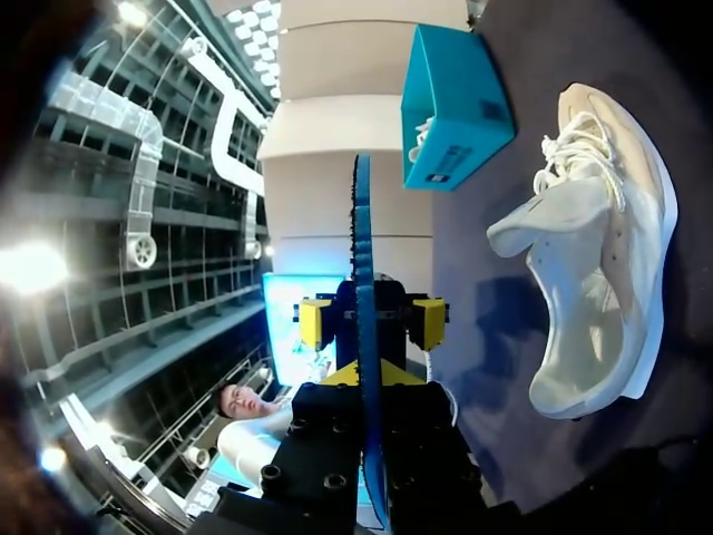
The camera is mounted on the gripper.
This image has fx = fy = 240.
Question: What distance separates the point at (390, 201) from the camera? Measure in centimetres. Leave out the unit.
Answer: 175.1

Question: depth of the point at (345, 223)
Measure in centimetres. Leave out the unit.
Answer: 184.4

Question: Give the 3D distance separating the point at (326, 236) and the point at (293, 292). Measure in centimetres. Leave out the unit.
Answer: 54.7

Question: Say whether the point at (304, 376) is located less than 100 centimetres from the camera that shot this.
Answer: no

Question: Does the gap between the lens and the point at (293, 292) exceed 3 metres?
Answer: no

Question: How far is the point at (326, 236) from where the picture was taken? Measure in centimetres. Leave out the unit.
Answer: 191.3

